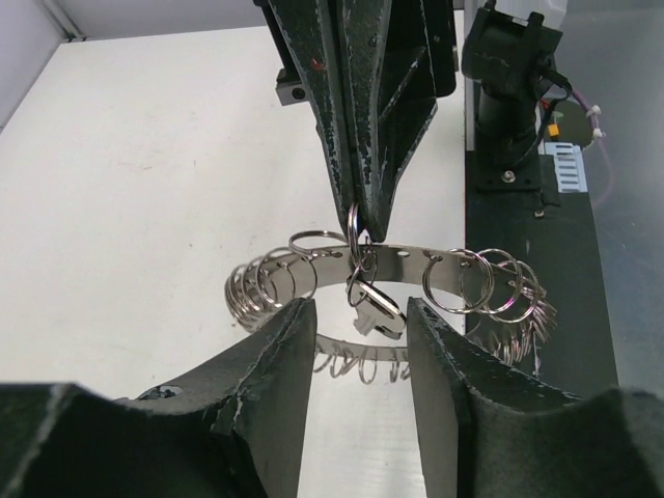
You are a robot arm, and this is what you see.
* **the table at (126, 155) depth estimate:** 594 mm.
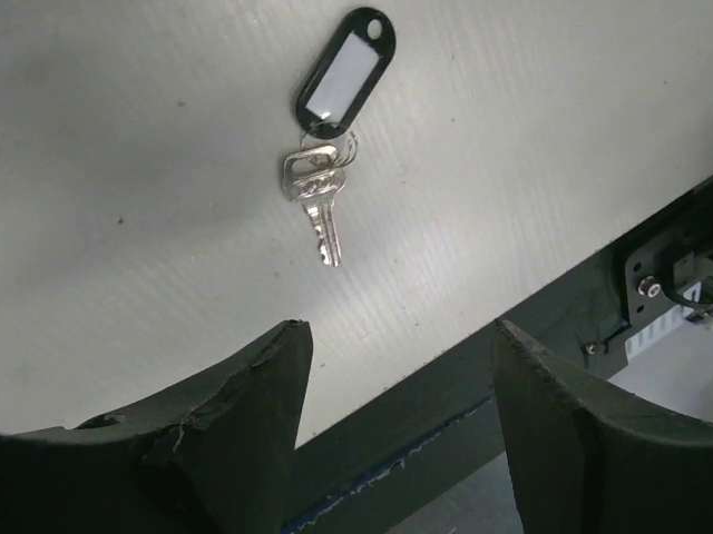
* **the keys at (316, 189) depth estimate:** 176 mm.
